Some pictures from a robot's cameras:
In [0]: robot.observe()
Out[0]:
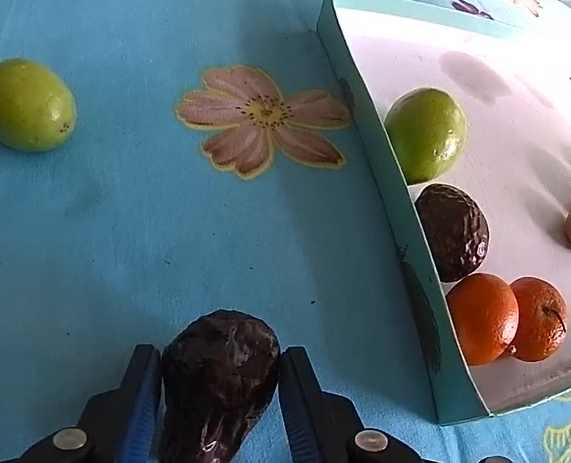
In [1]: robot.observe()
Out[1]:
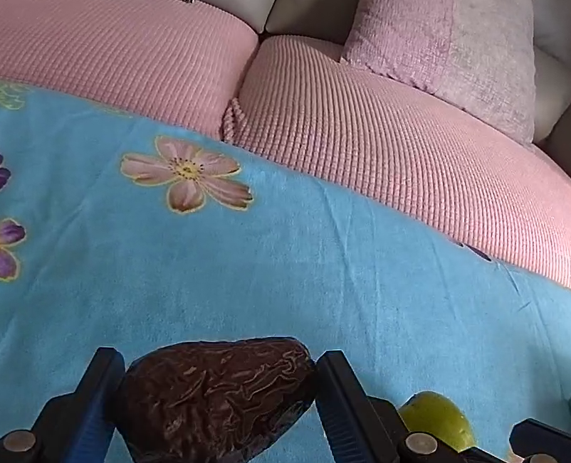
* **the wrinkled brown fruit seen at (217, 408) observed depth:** 9.6cm
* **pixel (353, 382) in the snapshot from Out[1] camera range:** 10.3cm
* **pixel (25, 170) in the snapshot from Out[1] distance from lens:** 22.5cm
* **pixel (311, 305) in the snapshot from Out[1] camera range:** 24.2cm
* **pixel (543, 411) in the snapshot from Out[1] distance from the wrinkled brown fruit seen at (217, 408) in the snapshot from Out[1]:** 27.3cm
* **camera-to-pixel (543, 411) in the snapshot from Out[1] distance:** 25.6cm
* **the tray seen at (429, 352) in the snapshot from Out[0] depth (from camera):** 16.1cm
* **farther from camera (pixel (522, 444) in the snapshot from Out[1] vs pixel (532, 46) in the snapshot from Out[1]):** pixel (532, 46) in the snapshot from Out[1]
